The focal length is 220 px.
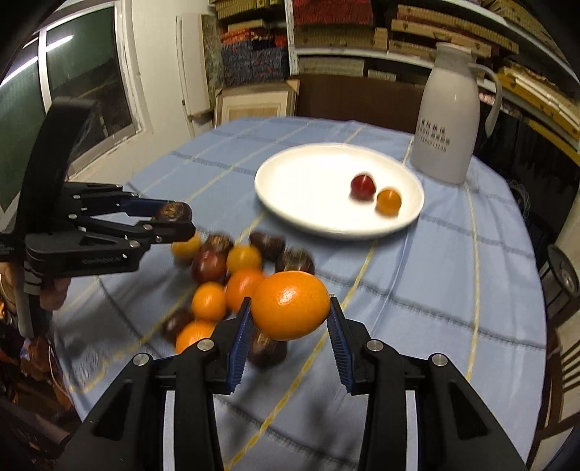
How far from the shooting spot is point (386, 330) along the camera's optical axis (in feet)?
0.613

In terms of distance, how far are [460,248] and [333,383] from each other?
248mm

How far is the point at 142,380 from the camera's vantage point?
1.95 inches

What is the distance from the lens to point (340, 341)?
8.4 centimetres

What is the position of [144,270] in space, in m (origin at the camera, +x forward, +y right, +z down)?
(0.255, -0.200, 0.032)

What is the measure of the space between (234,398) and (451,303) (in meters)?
0.237

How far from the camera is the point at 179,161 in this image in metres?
0.500

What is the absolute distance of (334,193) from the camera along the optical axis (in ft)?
1.106

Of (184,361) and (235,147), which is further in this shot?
(235,147)

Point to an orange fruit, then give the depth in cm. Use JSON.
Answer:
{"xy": [290, 306], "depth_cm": 9.9}

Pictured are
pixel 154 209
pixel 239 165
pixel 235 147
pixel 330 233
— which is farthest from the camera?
pixel 235 147

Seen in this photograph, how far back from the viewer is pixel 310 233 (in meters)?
0.283

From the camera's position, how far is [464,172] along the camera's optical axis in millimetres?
347

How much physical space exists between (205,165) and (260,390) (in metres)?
0.462

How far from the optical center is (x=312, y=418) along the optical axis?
138 mm

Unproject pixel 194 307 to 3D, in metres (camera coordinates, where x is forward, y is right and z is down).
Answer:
(0.190, -0.091, 0.057)

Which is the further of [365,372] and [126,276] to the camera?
[126,276]

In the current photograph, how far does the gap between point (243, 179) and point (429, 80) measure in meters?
0.433
